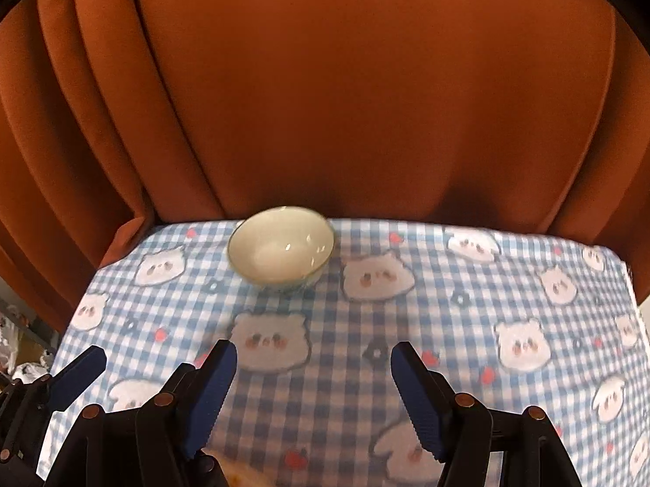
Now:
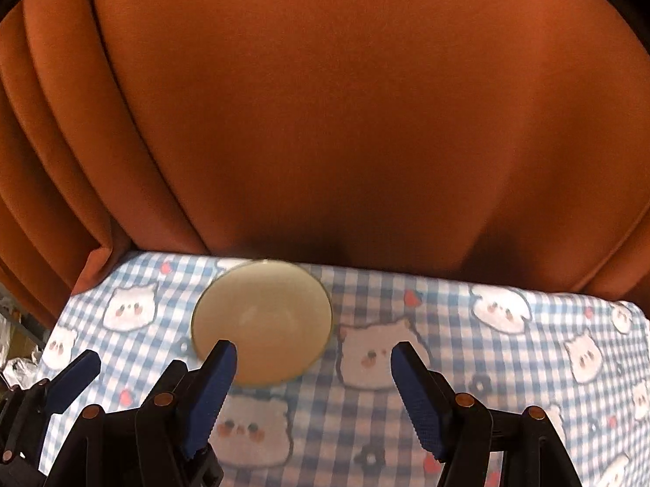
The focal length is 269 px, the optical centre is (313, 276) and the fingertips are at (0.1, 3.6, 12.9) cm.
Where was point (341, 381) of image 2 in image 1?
[345, 297]
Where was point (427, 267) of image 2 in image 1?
[405, 213]
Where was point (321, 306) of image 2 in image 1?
[325, 236]
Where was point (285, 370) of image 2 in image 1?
[300, 286]
